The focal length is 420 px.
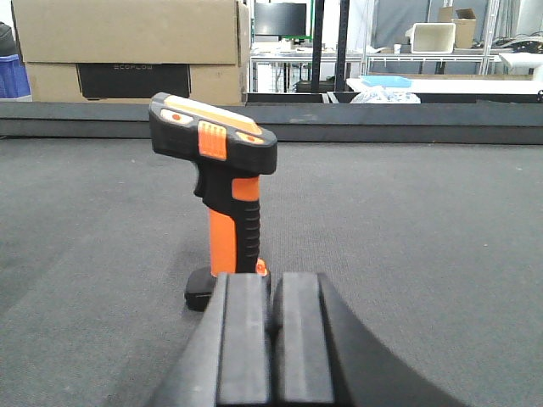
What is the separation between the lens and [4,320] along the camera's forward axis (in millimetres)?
365

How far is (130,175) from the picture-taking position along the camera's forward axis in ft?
2.41

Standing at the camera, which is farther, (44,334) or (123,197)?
(123,197)

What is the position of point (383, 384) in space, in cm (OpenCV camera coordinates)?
(1.9, 3.3, 7.2)

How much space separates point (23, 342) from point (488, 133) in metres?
0.91

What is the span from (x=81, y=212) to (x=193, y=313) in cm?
29.7

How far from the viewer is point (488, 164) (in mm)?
783

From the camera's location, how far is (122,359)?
12.71 inches

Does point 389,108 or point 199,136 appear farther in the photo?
point 389,108

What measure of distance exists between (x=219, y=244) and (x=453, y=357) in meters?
0.21

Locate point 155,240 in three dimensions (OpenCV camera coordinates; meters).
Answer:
(-0.140, 0.059, 0.508)

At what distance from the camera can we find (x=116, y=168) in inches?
30.37

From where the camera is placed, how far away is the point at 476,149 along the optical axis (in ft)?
2.87

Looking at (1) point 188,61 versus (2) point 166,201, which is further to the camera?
(1) point 188,61

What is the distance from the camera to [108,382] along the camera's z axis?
0.988ft

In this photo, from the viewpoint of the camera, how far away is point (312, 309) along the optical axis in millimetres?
104

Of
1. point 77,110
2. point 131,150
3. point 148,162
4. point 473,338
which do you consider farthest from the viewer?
point 77,110

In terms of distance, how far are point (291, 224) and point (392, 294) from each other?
0.18 meters

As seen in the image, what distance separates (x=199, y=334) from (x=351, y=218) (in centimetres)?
48.6

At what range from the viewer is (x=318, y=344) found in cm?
9.2

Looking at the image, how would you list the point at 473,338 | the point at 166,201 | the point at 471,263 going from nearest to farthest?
the point at 473,338
the point at 471,263
the point at 166,201

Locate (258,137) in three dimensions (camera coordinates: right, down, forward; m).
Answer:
(-0.010, -0.042, 0.328)

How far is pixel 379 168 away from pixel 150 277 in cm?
48.1
